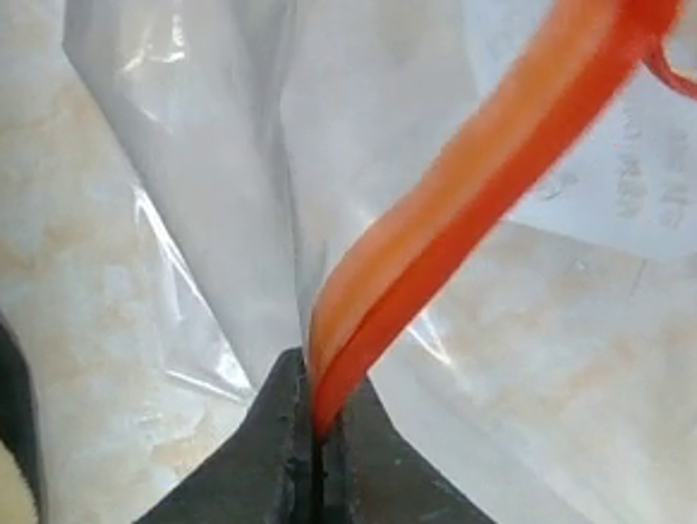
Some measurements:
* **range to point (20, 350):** 39 centimeters
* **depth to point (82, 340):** 39 centimeters
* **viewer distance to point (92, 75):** 39 centimeters
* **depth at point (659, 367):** 35 centimeters
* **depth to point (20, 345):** 39 centimeters
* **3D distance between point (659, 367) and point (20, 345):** 26 centimeters
